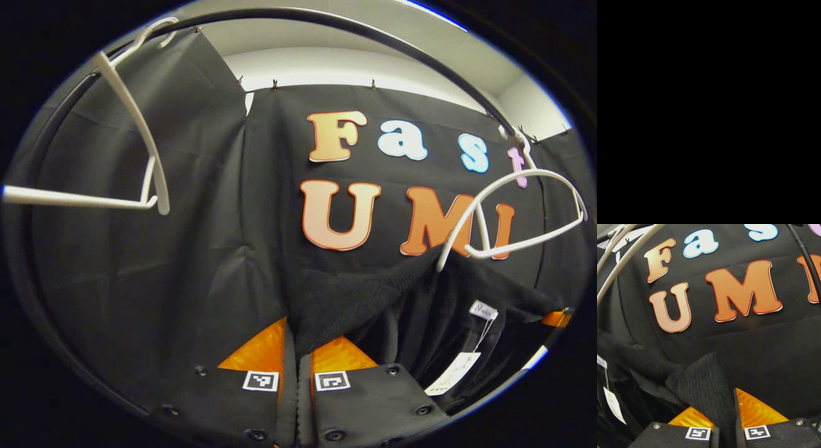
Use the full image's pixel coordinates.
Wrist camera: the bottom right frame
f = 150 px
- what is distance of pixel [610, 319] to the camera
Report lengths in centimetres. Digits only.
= 86.7
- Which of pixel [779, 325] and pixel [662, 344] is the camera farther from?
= pixel [662, 344]
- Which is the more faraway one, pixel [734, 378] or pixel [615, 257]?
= pixel [615, 257]
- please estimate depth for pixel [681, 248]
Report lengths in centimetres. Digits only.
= 81.8
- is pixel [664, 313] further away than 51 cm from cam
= Yes
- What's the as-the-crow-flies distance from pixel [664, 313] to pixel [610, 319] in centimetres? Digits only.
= 43.0
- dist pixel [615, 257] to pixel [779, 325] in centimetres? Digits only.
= 163.8
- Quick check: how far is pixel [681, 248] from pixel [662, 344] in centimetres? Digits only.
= 79.1
